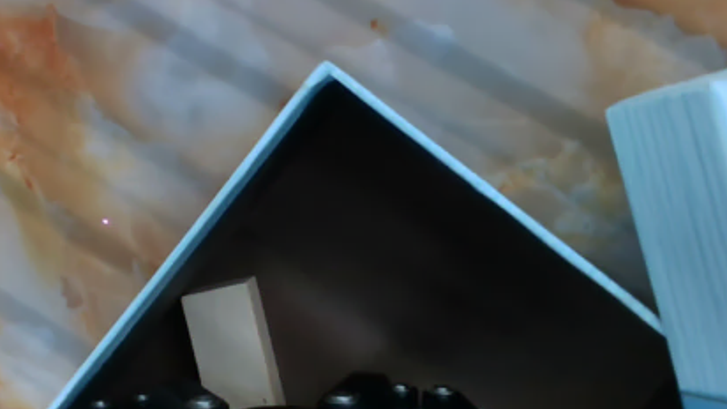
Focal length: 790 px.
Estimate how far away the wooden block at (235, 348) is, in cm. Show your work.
Physical size ≈ 2.5 cm
Endpoints: (197, 358), (269, 340)
Size in the image = √((269 - 197)² + (358 - 340)²) = 74 px
Distance from the camera = focal length · physical size / size in the image = 790 · 2.5 / 74 = 26.7 cm
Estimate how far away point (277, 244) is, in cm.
27.8
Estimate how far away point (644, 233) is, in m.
0.19
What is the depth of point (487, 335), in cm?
26.7
